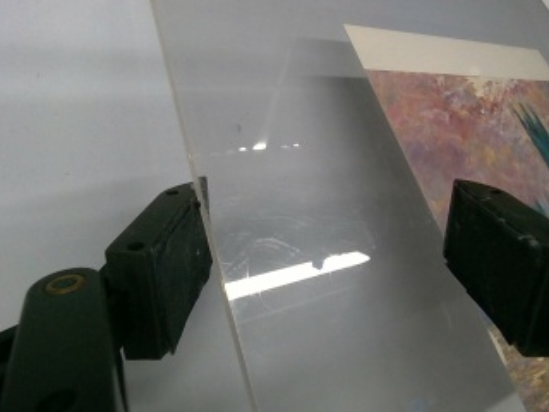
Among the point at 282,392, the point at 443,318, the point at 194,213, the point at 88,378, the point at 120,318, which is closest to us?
the point at 88,378

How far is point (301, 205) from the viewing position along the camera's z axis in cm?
13.7

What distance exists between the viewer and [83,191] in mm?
111

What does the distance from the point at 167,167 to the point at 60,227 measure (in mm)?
34

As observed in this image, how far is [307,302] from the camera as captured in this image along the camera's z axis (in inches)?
4.97

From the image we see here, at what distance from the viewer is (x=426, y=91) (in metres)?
0.136

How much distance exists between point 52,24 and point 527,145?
0.584 ft

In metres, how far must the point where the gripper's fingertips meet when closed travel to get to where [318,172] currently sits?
0.038

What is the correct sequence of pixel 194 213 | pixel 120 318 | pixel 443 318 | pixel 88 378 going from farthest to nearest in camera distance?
pixel 443 318 > pixel 194 213 > pixel 120 318 > pixel 88 378

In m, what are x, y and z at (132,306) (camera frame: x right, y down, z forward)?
(-0.026, 0.018, 0.070)

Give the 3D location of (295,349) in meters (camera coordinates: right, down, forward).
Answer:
(0.007, 0.047, 0.121)

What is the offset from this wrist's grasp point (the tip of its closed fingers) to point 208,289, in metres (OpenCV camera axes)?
(-0.032, 0.028, 0.001)

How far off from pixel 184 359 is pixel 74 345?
0.060 metres

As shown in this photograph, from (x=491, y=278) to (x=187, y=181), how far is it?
9.1 centimetres

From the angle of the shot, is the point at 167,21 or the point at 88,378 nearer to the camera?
the point at 88,378

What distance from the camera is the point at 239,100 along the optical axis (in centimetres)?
13.9

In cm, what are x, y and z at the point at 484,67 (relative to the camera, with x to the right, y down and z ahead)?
(9.5, -6.3, 16.1)

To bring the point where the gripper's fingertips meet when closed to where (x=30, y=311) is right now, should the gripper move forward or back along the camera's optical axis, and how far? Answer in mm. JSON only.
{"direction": "back", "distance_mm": 45}

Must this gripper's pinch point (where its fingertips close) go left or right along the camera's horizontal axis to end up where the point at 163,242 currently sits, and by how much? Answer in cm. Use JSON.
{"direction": "left", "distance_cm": 3.4}

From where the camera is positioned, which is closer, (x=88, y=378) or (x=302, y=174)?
(x=88, y=378)

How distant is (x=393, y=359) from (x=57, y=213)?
0.388ft

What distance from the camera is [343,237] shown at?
0.139 meters

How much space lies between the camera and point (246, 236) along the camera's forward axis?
12.5 cm

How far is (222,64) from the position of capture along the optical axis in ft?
0.461

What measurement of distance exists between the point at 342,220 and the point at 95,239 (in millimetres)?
83

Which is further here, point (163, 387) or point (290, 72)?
point (290, 72)

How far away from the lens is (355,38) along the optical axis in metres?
0.135
